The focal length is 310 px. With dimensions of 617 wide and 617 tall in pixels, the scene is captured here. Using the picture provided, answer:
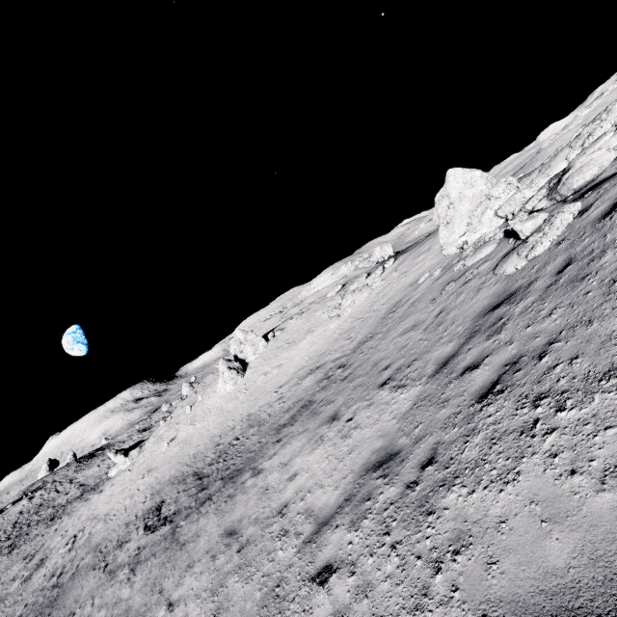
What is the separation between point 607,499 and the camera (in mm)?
2459

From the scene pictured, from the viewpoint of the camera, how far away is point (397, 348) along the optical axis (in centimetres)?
1042

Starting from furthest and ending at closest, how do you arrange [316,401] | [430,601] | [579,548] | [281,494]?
[316,401], [281,494], [430,601], [579,548]

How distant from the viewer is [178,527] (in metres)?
12.6

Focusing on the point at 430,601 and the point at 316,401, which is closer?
the point at 430,601

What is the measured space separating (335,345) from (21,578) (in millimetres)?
27431

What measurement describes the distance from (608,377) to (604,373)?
0.25 ft

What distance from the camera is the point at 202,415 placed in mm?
26406

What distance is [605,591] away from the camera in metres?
2.10

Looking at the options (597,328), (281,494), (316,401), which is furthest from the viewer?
(316,401)

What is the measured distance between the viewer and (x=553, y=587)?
235cm

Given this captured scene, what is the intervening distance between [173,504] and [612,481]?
1817 cm

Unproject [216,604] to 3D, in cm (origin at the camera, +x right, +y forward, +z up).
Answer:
(-197, 659, -633)

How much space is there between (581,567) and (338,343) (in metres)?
16.6

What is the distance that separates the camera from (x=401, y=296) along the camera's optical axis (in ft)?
52.9

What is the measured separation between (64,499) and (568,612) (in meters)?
54.3

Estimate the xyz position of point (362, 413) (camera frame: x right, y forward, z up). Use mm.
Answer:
(1469, 8320, -2821)

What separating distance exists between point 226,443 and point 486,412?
1745 cm

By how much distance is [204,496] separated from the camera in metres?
13.6

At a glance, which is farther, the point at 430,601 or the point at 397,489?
the point at 397,489

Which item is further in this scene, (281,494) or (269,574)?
(281,494)

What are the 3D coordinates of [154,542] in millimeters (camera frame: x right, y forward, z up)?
(-6480, 13000, -9852)

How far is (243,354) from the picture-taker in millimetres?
29844
